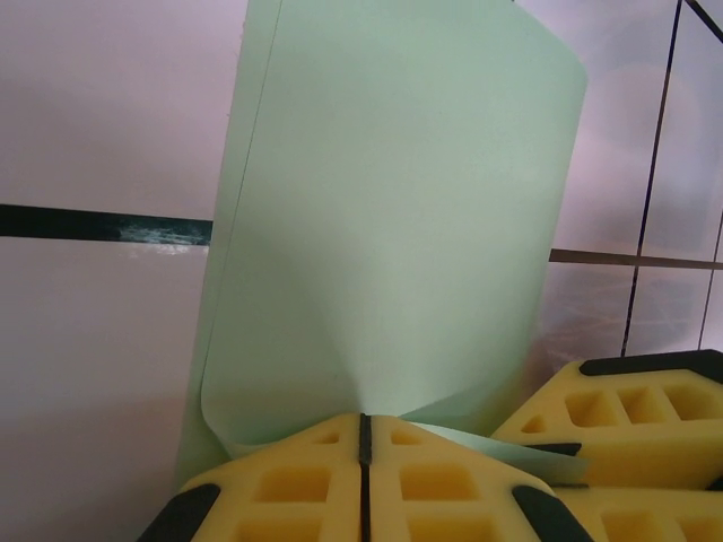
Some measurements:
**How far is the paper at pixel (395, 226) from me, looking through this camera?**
roughly 9.5 centimeters

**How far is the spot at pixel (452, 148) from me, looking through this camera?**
roughly 10.2 centimeters

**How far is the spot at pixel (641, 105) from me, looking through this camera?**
roughly 15.7 centimeters

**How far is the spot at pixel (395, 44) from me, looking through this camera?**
roughly 8.8 centimeters

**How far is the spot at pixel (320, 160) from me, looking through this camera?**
roughly 8.2 centimeters

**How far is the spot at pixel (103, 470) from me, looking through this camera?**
roughly 6.7 centimeters

